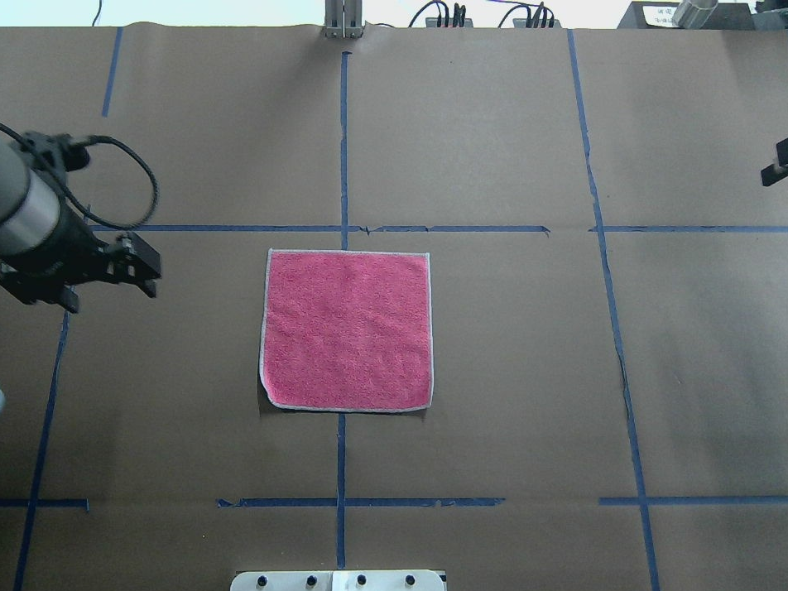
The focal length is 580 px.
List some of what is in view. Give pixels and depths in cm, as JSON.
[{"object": "metal cylinder weight", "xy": [689, 14], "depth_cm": 107.8}, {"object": "aluminium frame post", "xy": [343, 17], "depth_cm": 98.9}]
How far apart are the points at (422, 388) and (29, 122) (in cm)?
78.0
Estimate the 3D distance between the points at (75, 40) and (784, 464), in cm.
129.7
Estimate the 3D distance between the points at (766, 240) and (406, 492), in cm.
67.7
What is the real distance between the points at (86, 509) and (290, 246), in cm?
45.3
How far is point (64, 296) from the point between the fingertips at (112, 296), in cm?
5.0
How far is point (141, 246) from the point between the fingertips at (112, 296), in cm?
10.7
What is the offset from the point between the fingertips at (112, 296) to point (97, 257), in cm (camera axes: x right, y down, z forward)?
2.6, -3.8, -9.9
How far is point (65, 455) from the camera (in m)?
0.772
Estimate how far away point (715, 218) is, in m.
0.904
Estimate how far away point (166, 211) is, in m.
0.902
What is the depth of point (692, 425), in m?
0.795
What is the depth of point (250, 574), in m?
0.716
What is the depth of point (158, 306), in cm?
85.3
